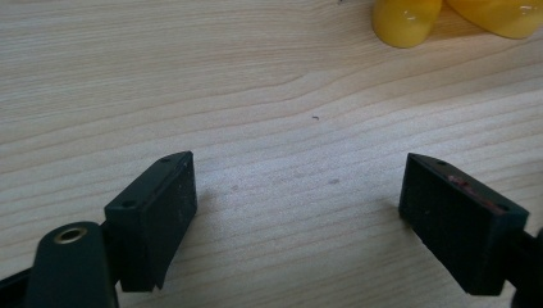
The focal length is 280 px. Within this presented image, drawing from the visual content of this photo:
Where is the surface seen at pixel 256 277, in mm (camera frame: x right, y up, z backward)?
(-4, -41, -91)

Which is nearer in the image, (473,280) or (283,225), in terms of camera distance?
(473,280)

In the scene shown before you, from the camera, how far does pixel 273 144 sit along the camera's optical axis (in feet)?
0.377

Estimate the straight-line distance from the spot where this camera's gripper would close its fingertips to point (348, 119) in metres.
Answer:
0.033

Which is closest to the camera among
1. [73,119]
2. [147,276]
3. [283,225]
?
[147,276]

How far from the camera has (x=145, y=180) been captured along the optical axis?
7.2 centimetres

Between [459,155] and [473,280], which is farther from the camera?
[459,155]

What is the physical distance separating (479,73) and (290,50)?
0.093 m

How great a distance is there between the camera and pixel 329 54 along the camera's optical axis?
14.0 cm

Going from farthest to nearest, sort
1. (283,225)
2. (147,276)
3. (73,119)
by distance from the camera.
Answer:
(73,119), (283,225), (147,276)

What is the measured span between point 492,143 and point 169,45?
6.14 inches

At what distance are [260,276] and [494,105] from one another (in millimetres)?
127

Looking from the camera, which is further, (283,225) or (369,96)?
(369,96)

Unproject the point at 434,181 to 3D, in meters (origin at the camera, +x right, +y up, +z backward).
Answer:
(0.044, -0.008, -0.074)

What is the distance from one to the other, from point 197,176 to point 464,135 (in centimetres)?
11.2

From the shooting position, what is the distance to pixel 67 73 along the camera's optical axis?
0.133 m

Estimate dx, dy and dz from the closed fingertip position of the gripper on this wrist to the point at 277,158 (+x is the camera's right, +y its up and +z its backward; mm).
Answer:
(-8, 5, 1)

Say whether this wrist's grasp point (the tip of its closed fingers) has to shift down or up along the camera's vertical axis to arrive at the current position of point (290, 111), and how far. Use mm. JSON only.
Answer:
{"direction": "up", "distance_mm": 25}

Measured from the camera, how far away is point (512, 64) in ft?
0.450

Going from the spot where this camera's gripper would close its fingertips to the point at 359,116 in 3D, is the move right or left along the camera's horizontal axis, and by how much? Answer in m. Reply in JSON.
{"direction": "right", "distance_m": 0.028}

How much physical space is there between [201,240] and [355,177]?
62mm

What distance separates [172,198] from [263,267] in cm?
4.0

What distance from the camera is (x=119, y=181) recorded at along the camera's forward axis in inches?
4.21

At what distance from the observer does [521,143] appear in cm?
11.5

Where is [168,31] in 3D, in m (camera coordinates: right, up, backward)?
(-0.054, 0.065, -0.147)

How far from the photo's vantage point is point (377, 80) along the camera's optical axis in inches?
5.19

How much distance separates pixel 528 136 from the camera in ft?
0.384
